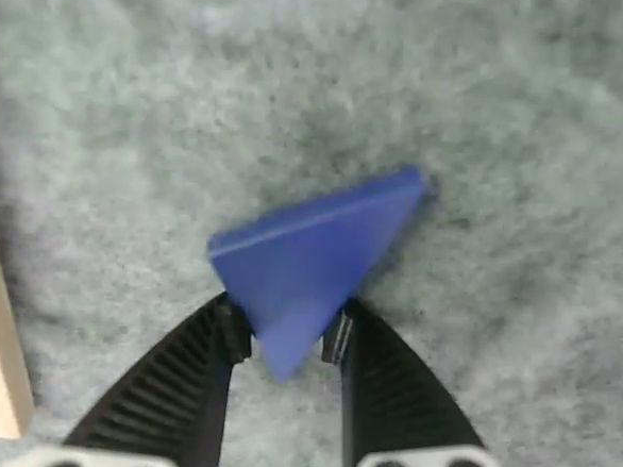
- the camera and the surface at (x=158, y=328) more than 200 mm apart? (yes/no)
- No
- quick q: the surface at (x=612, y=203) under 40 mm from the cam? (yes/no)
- No
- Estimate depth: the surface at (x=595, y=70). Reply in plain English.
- The camera is 84 mm from the surface at (x=595, y=70).
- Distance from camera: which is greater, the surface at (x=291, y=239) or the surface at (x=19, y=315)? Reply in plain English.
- The surface at (x=19, y=315) lies farther out.
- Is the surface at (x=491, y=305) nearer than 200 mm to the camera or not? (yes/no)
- Yes
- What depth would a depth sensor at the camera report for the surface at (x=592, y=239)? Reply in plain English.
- Depth: 103 mm.
